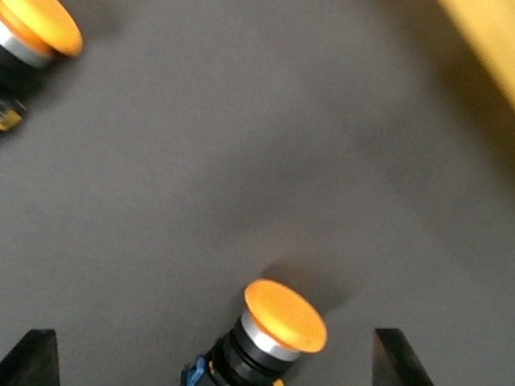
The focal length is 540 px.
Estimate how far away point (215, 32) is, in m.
0.214
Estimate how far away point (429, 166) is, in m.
0.236
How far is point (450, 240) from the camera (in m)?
0.244
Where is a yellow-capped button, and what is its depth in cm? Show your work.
Position in the image: (281, 312)
Opposite edges: (247, 287), (324, 345)
Apparent size = √((324 − 247)² + (345 − 287)²) = 96 px
Physical size ≈ 3.7 cm
Distance from the camera = focal length × physical size ÷ apparent size = 540 × 3.7 ÷ 96 = 20.8 cm
